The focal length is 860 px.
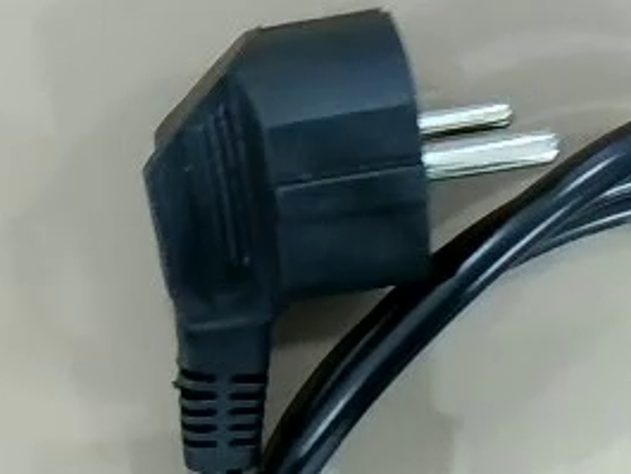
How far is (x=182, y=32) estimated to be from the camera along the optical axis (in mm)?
125

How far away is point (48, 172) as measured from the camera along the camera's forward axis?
12.9 cm

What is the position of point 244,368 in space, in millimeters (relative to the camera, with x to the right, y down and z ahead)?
(-10, 18, 120)

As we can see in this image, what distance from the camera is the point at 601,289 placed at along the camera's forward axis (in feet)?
0.472

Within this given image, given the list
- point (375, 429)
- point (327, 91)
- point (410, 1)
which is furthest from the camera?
point (375, 429)

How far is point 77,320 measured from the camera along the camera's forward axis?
136 millimetres

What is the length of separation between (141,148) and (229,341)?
0.034 meters

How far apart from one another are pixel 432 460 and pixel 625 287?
0.046m

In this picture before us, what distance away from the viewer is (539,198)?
120mm

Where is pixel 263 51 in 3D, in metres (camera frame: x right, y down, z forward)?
(-0.006, -0.023, 0.106)

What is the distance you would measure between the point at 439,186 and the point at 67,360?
0.219 feet

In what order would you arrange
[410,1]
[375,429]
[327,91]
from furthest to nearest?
[375,429], [410,1], [327,91]

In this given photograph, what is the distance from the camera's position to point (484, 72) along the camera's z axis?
5.16 inches

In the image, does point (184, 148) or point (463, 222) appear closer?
point (184, 148)

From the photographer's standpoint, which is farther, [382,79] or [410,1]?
[410,1]

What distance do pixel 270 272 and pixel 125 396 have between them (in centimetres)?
4.6

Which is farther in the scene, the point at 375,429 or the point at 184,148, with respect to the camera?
the point at 375,429

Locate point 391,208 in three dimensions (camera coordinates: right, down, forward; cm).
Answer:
(1.0, -0.4, 10.7)

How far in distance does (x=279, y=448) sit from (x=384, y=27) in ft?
0.212

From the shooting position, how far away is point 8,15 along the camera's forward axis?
121 mm

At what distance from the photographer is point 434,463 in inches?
5.92

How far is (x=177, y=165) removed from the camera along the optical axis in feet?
0.355
